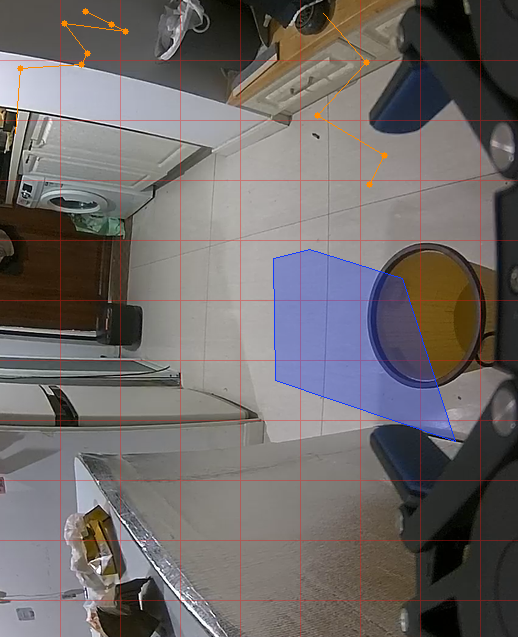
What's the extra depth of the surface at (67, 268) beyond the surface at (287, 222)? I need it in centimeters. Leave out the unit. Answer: 161
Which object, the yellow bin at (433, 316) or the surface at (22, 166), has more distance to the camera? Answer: surface at (22, 166)
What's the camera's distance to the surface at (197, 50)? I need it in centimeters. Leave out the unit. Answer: 116
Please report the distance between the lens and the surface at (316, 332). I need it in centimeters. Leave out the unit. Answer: 136
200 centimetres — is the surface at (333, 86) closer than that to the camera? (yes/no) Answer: Yes
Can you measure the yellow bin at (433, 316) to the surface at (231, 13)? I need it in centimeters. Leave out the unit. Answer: 103
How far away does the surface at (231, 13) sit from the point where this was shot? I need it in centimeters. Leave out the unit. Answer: 112
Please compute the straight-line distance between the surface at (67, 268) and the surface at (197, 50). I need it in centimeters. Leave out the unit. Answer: 234
